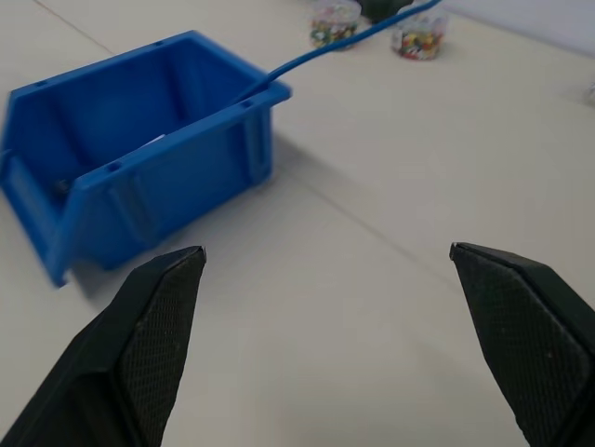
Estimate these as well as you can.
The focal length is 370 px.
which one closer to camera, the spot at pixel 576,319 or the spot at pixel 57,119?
In the depth comparison of the spot at pixel 576,319 and the spot at pixel 57,119, the closer one is the spot at pixel 576,319.
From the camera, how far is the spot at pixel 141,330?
The distance from the camera to the spot at pixel 141,330 is 6.3 centimeters.
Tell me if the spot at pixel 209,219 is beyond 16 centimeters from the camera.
Yes.
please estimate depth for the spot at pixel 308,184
The spot at pixel 308,184 lies at roughly 32.1 centimeters from the camera.
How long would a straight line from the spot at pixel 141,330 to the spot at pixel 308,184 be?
Straight-line distance, the spot at pixel 141,330 to the spot at pixel 308,184: 26.7 centimeters.
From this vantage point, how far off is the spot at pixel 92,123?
The depth of the spot at pixel 92,123 is 30.4 centimeters.
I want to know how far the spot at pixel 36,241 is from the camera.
Seen from the camera, the spot at pixel 36,241 lies at a depth of 23.0 centimeters.
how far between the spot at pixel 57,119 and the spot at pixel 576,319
Going straight from the spot at pixel 57,119 to the spot at pixel 576,319 covers 33.9 centimeters.
